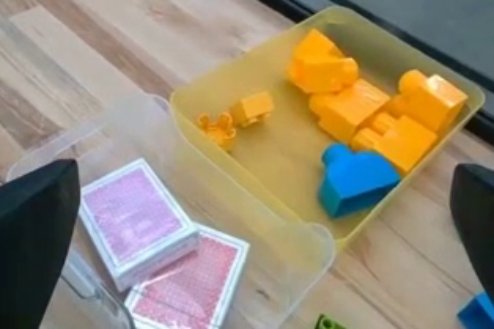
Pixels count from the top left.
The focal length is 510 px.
(1) In the real world, how wide is the pink-backed card near (142, 229)?
A: 131 millimeters B: 64 millimeters
Solution: B
(2) Find the depth of the yellow tray near (274, 158).
A: 487 millimeters B: 234 millimeters
Solution: A
(3) need distance the pink-backed card near (142, 229) to the yellow tray near (274, 158)
A: 322 millimeters B: 162 millimeters
Solution: B
